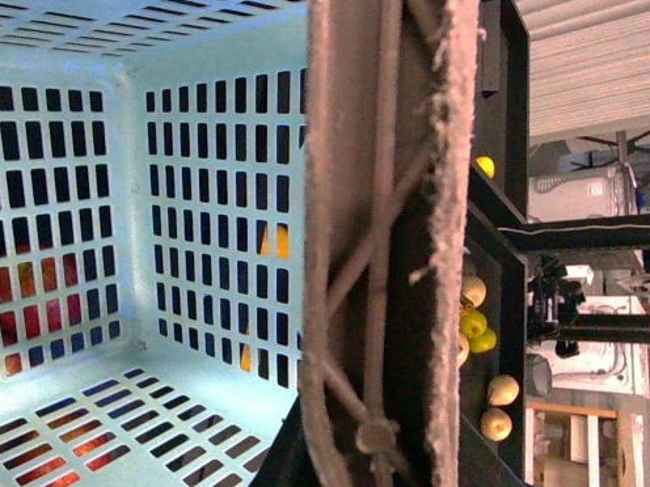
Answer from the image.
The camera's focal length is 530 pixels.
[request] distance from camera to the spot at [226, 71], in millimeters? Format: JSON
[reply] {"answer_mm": 290}
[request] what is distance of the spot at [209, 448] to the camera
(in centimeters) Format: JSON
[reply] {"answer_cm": 28.5}
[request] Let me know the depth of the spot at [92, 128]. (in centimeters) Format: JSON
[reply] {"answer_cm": 32.8}
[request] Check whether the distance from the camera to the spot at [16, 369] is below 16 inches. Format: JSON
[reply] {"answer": true}
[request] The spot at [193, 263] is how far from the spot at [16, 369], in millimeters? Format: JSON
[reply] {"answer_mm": 126}
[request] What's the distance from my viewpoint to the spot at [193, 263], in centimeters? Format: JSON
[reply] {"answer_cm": 34.5}
